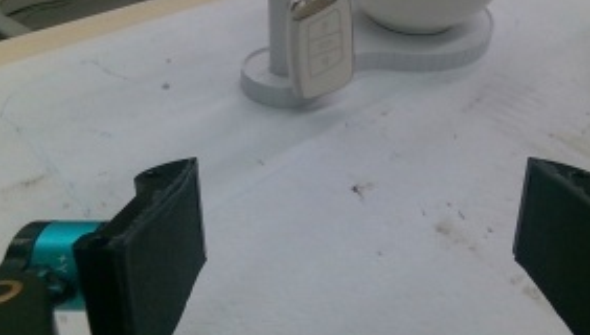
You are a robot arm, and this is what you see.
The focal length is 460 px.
**How far is the white car key fob at (321, 45) from where the picture was taken?**
27.8 centimeters.

**What depth does the camera see the spot at pixel (373, 153) at?**
27.7 centimeters.

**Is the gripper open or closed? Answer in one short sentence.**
The gripper is open.

**What's the camera depth reading for the spot at pixel (379, 7)?**
34.0 centimeters.

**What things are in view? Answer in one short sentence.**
A key fob hanging on a light grey stand, a white rounded object on the stand's base, a scuffed white tabletop and dark gripper fingers are in view.

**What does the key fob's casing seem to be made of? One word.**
Plastic

**Give the depth of the spot at pixel (220, 155) relative to the camera.**
27.2 centimeters.

